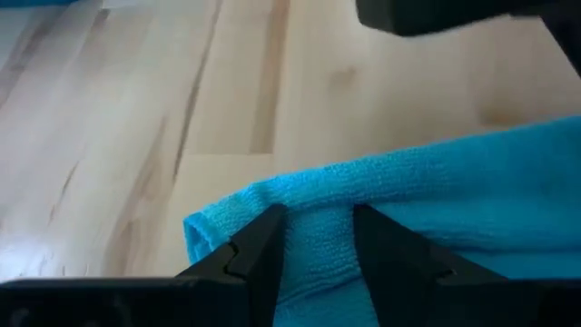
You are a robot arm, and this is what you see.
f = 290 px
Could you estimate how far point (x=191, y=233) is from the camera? Its depth is about 10.6 centimetres.
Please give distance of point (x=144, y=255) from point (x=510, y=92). That's roughly 16.0 centimetres.
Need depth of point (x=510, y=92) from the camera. I'd estimate 11.7 centimetres.
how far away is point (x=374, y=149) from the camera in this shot Depth: 11.5 centimetres.
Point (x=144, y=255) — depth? Its depth is about 11.5 centimetres.
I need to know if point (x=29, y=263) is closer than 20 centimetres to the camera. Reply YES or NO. YES
